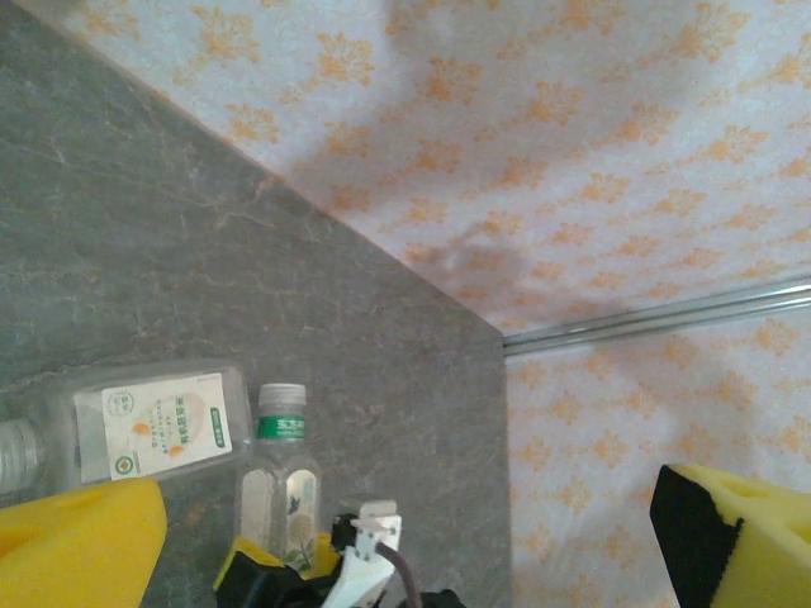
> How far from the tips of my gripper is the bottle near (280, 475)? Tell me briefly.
The bottle near (280, 475) lies roughly 33.3 centimetres from the fingertips.
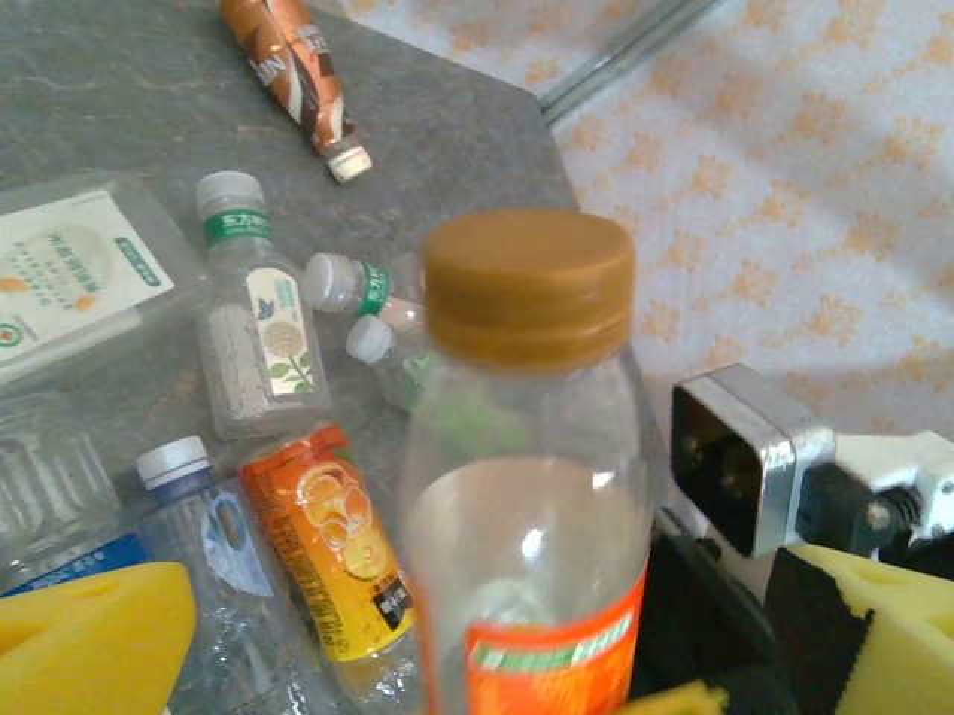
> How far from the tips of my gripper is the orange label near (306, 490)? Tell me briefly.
The orange label near (306, 490) lies roughly 24.3 centimetres from the fingertips.
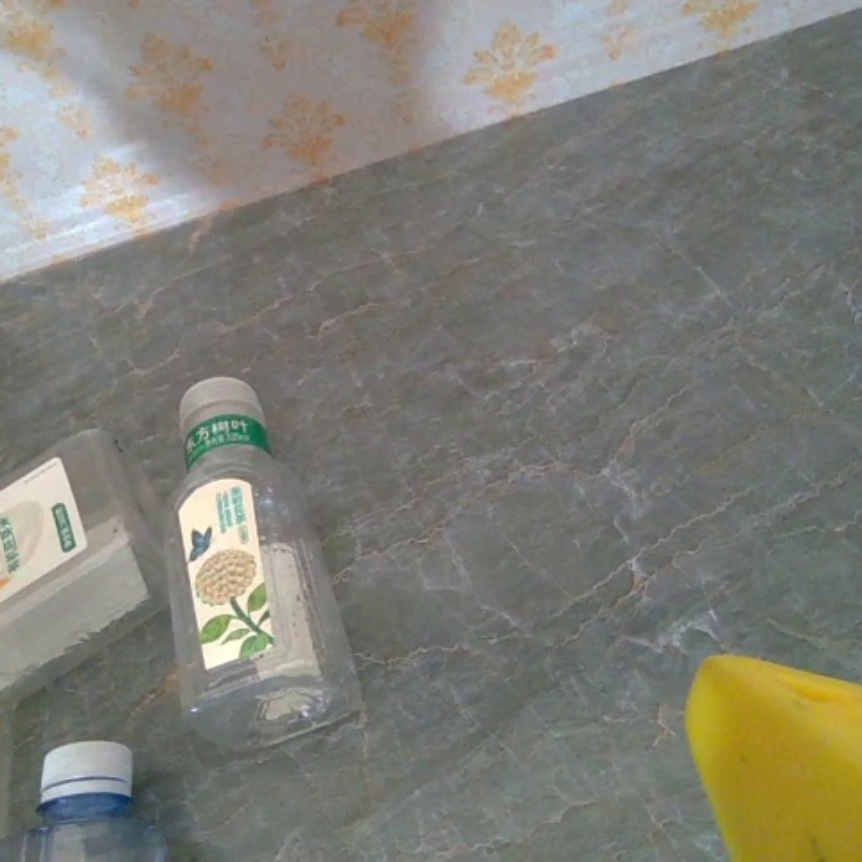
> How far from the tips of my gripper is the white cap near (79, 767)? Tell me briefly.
The white cap near (79, 767) lies roughly 20.2 centimetres from the fingertips.
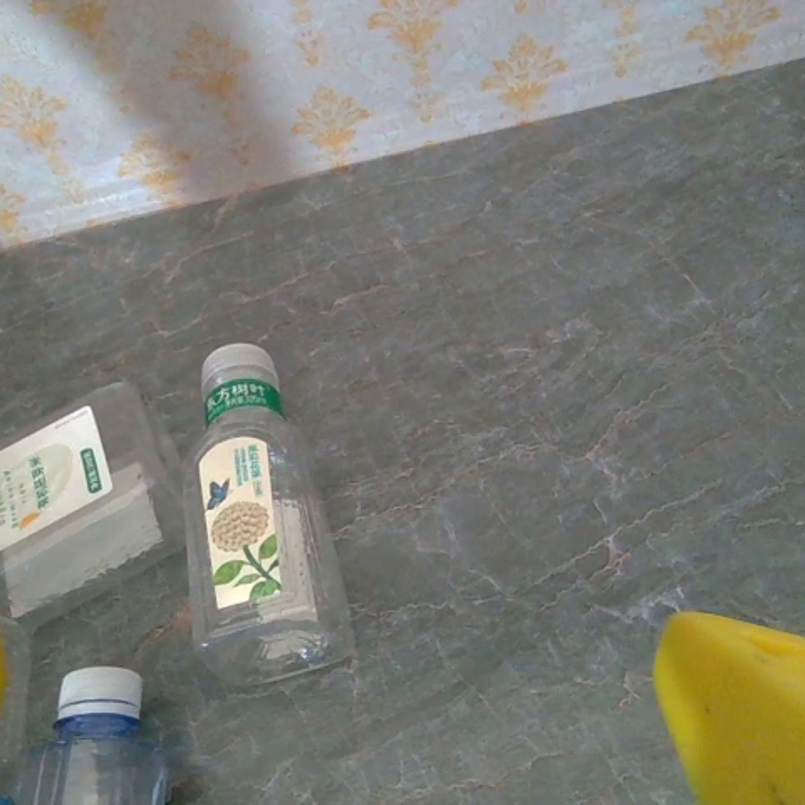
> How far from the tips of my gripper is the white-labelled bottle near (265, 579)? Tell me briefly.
The white-labelled bottle near (265, 579) lies roughly 16.1 centimetres from the fingertips.
